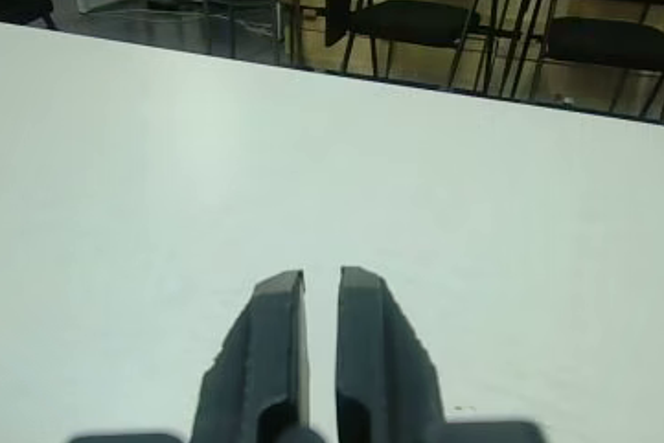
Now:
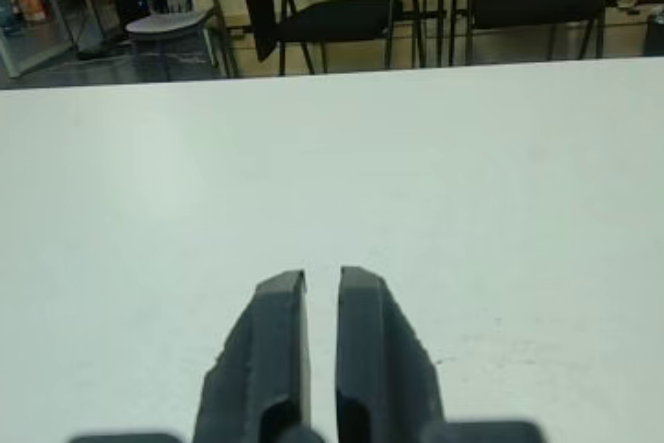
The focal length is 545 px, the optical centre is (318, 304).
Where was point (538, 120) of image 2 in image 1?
[592, 176]
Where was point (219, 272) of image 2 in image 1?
[253, 265]
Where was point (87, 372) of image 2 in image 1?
[110, 337]
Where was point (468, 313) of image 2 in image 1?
[485, 359]
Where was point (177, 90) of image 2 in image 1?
[243, 69]
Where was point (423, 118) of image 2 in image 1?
[479, 150]
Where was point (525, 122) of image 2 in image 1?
[578, 175]
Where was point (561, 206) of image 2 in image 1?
[597, 270]
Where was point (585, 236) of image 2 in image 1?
[615, 305]
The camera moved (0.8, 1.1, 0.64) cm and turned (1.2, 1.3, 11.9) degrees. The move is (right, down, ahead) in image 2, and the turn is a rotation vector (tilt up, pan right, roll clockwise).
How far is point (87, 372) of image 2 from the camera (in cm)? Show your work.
Same point in image 1: (110, 337)
Lens distortion: small
Corrected for the turn = (110, 337) rotated by (-1.2, -1.3, -11.9) degrees = (108, 393)
Disparity in x = 108 - 87 = 21 px
Pixels from centre = 108 - 318 = -210 px
Depth = (focal length · move right - pixels from centre · move ahead) / disparity = (545 · 0.8 - (-210) · 0.64) / 21 = (436 - (-134.4)) / 21 = 570.4 / 21 = 27.2 cm
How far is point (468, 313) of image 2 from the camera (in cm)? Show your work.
Same point in image 1: (485, 359)
Lens distortion: small
Corrected for the turn = (485, 359) rotated by (-1.2, -1.3, -11.9) degrees = (481, 336)
Disparity in y = 336 - 313 = 23 px
Pixels from centre = 336 - 304 = 32 px
Depth = (focal length · move down - pixels from centre · move ahead) / disparity = (545 · 1.1 - 32 · 0.64) / 23 = (599.5 - 20.48) / 23 = 579.02 / 23 = 25.2 cm
